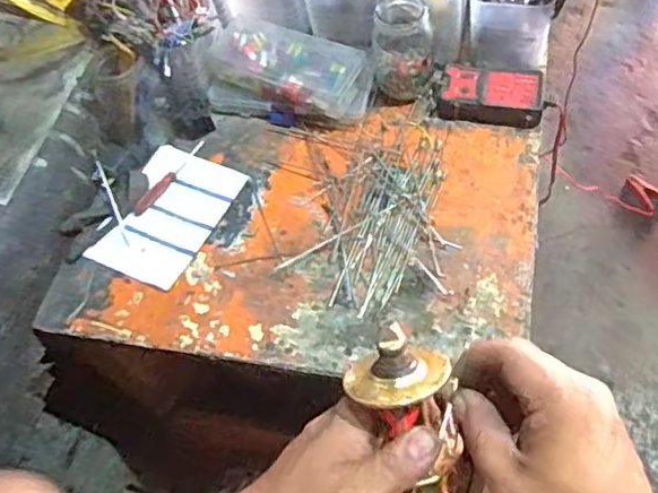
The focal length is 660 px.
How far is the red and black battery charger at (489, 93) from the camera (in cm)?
69.5
